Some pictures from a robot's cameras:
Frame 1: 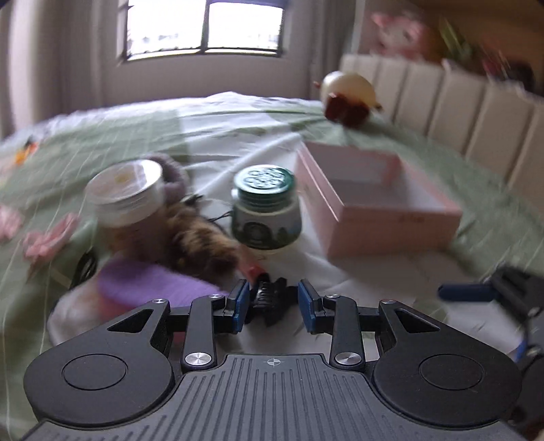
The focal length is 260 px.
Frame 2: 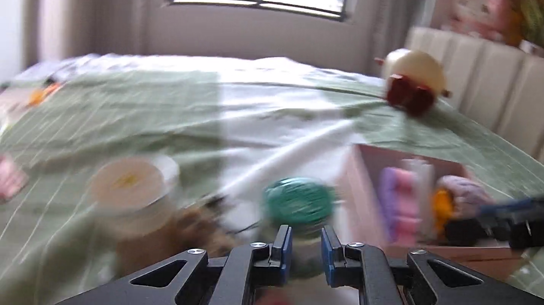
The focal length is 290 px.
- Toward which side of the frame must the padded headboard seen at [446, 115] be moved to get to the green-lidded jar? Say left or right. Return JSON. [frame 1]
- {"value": "left"}
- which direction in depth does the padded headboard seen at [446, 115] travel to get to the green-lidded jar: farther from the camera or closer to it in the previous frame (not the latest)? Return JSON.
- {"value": "closer"}
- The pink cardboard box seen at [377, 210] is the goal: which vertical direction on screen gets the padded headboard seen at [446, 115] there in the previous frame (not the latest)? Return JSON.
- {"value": "down"}
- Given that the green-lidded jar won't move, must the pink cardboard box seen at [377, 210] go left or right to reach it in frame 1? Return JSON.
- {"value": "left"}
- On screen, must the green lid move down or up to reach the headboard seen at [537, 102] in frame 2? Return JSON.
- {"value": "up"}
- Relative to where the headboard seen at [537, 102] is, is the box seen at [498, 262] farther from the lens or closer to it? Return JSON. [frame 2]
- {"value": "closer"}
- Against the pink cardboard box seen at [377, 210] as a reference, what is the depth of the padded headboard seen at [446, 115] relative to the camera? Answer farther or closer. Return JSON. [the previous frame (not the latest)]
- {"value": "farther"}
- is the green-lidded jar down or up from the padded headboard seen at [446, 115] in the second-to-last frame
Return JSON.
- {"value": "down"}
